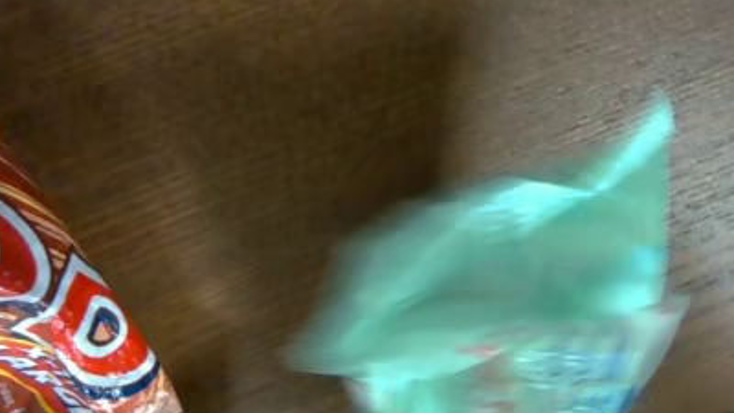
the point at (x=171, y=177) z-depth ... 6 inches
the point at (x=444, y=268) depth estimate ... 6 inches
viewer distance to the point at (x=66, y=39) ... 5 inches
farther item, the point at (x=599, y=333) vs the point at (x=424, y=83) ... The point at (x=599, y=333)
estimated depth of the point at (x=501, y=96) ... 6 inches
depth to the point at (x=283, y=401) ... 7 inches
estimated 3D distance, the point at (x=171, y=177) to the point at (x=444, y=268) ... 3 inches
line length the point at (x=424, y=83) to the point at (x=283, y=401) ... 4 inches
